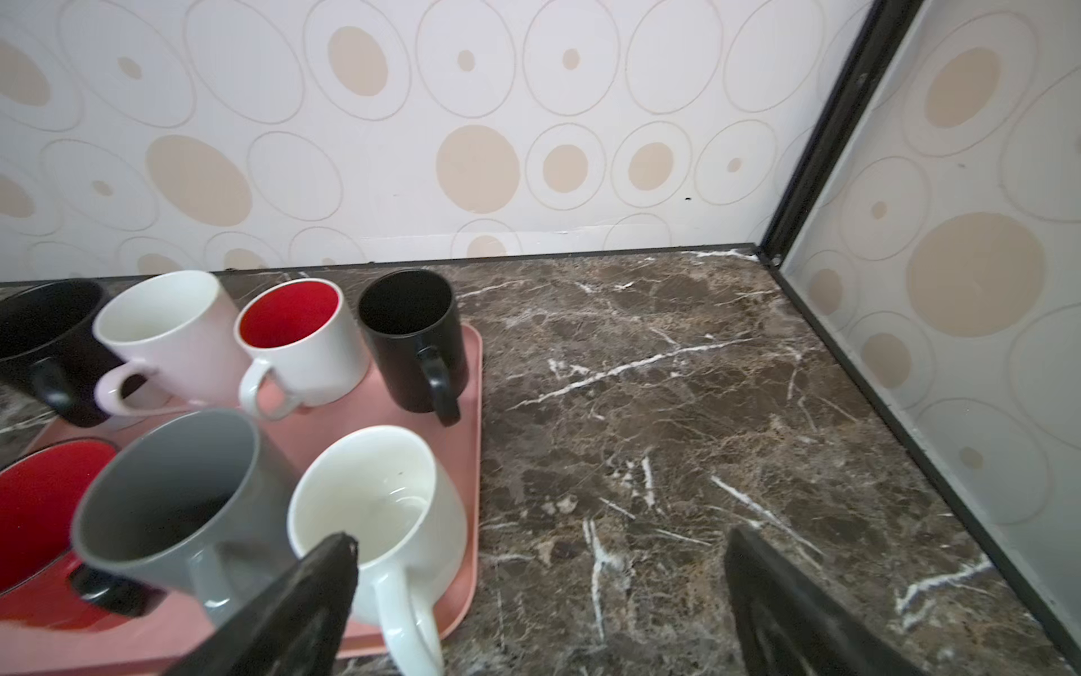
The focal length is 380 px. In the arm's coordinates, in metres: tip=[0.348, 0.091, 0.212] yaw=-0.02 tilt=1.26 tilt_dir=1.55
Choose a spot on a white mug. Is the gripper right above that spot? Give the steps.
White mug: pixel (298, 315)
Going straight down, the gripper lands at: (547, 670)
Gap right in the picture: about -0.235 m
Gap up in the picture: about 0.237 m
Picture right, in the arm's axes = (cos(yaw), sin(yaw)) = (cos(-0.02), sin(-0.02)) = (1.000, -0.020)
Picture up, in the arm's axes = (-sin(yaw), cos(yaw)) = (0.020, 1.000)
Move = gap right * picture right + gap up * picture up = -0.235 * (1.000, -0.020) + 0.237 * (0.020, 1.000) = (-0.230, 0.242) m
Target = tip + move = (0.348, 0.091) + (-0.230, 0.242) = (0.118, 0.333) m
Length of the move = sqrt((-0.230)^2 + 0.242^2) = 0.334 m
Lined up (within 0.02 m)? 0.334 >= 0.02, so no
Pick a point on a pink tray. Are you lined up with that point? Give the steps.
Pink tray: pixel (141, 646)
Going straight down, the gripper lands at: (547, 670)
Gap right in the picture: about -0.262 m
Gap up in the picture: about 0.011 m
Picture right, in the arm's axes = (cos(yaw), sin(yaw)) = (cos(-0.02), sin(-0.02)) = (1.000, -0.020)
Picture up, in the arm's axes = (-sin(yaw), cos(yaw)) = (0.020, 1.000)
Move = gap right * picture right + gap up * picture up = -0.262 * (1.000, -0.020) + 0.011 * (0.020, 1.000) = (-0.262, 0.016) m
Target = tip + move = (0.348, 0.091) + (-0.262, 0.016) = (0.086, 0.107) m
Length of the move = sqrt((-0.262)^2 + 0.016^2) = 0.262 m
Lined up (within 0.02 m)? 0.262 >= 0.02, so no
